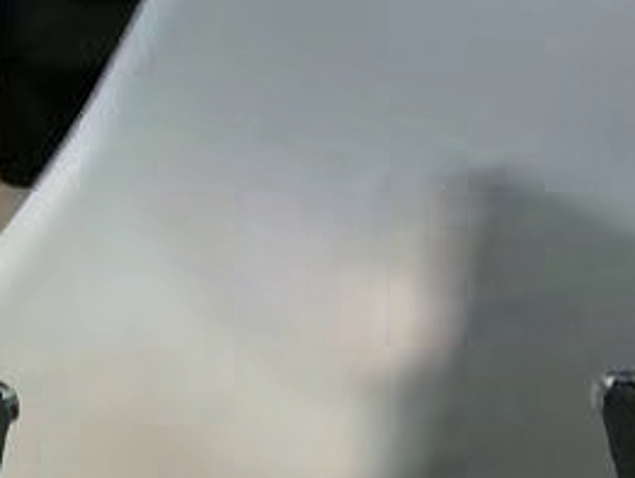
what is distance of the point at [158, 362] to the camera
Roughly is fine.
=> 46 centimetres.
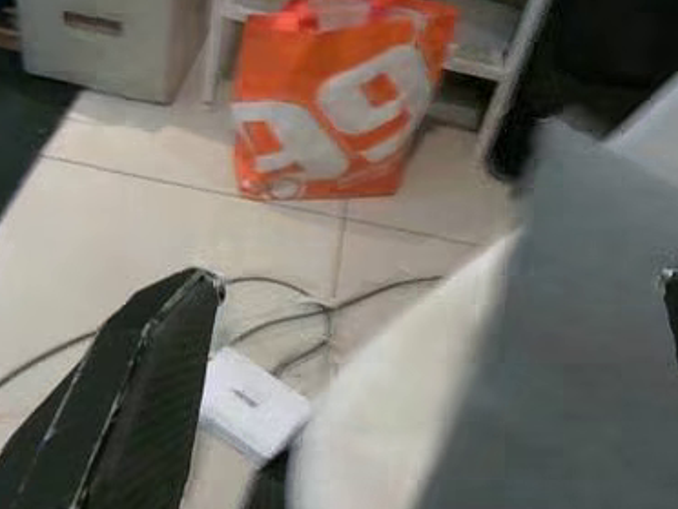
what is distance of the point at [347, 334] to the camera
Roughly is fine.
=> 106 centimetres.
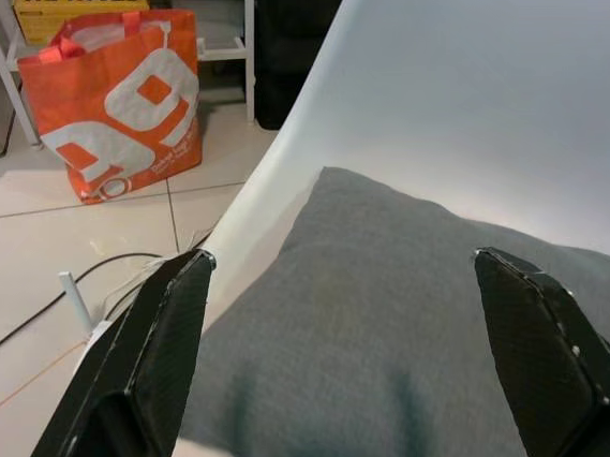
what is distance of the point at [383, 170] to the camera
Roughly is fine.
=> 41 centimetres.
